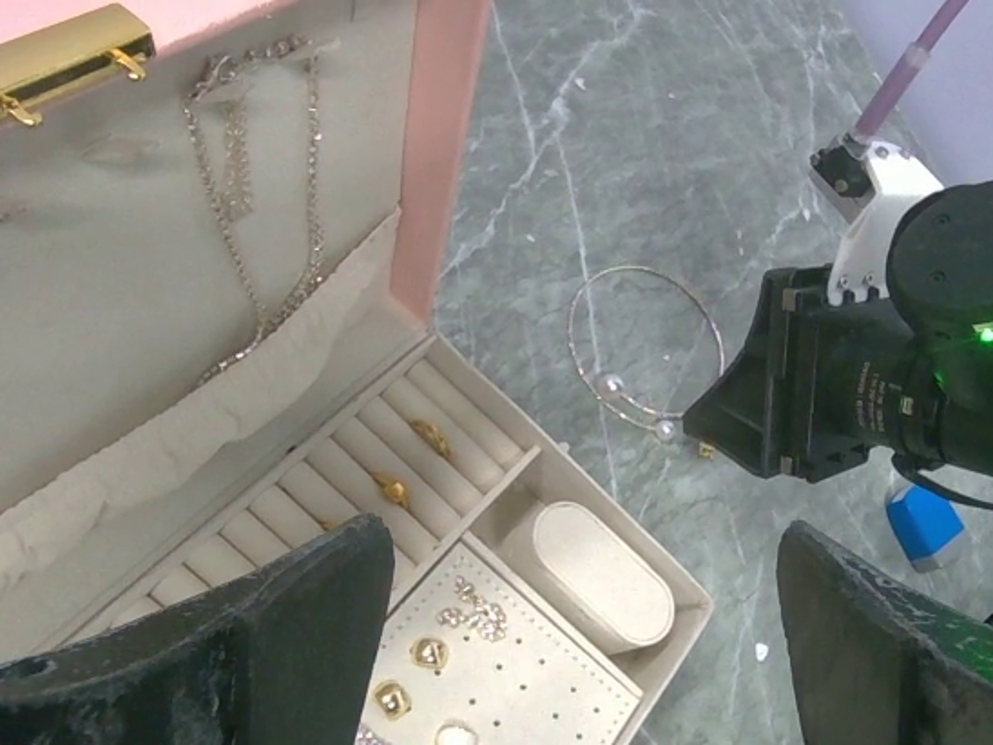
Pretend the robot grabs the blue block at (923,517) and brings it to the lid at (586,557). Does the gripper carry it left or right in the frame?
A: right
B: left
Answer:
B: left
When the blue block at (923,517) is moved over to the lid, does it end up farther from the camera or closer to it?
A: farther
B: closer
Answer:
B: closer
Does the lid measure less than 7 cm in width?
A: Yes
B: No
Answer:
A: Yes
